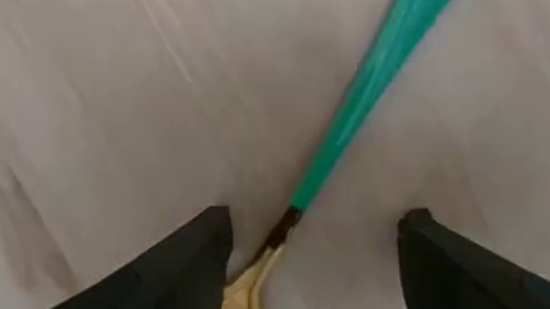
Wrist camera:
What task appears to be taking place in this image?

The gripper appears to be positioned to pick up a slender object, although the exact task is not certain.

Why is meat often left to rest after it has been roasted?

Resting allows the meat to retain more of its juices when it is carved.

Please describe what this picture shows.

The picture shows a slender object with a teal shaft, a dark band and a gold-coloured end lying on a pale, streaked surface, with two dark gripper fingers visible at the lower edge.

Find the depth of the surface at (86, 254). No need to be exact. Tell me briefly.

Approximately 9 centimetres.

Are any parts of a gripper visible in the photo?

Yes, two dark gripper fingers are visible.

